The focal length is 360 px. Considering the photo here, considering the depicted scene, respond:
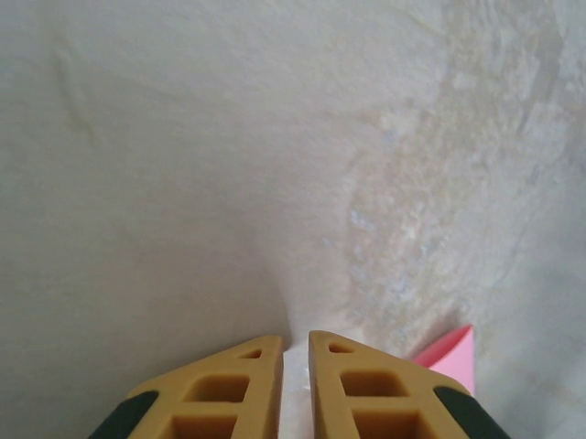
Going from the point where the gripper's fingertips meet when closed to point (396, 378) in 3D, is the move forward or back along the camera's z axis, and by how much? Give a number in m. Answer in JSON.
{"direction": "back", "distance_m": 0.026}

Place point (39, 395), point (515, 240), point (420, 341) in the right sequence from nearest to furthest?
1. point (39, 395)
2. point (420, 341)
3. point (515, 240)

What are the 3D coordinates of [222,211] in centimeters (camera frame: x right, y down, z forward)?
(-1.4, -0.1, 7.8)

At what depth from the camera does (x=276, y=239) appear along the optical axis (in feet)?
0.285

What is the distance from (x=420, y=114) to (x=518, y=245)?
0.317ft

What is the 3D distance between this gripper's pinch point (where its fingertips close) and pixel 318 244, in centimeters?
2.8

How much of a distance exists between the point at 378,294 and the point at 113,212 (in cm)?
8.1

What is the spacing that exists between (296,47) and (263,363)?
0.226 ft

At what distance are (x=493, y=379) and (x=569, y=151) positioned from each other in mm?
119

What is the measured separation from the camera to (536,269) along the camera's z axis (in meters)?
0.179

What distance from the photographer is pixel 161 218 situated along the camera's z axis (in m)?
0.071

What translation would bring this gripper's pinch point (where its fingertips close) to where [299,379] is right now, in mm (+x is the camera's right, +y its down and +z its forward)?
(2, 12, 8)

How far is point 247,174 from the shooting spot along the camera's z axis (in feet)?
0.260

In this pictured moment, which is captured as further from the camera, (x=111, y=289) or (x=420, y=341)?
(x=420, y=341)

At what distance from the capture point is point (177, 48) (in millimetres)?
66

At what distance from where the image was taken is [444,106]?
0.112m

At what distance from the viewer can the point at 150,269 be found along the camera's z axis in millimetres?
72

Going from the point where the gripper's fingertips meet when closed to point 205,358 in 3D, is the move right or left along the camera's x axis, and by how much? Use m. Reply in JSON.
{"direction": "left", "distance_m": 0.019}

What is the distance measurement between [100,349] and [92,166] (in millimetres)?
36

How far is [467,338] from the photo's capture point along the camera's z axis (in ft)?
0.472

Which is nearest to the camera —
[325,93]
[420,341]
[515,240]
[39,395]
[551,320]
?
[39,395]

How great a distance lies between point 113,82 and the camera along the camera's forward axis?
2.41 inches

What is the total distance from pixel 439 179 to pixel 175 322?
0.302 ft

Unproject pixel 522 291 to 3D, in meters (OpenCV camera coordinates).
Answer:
(0.116, 0.037, 0.176)

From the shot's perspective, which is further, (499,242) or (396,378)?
(499,242)

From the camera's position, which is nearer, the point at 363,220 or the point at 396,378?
the point at 396,378

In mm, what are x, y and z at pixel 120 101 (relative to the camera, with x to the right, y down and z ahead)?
(-30, -21, 62)
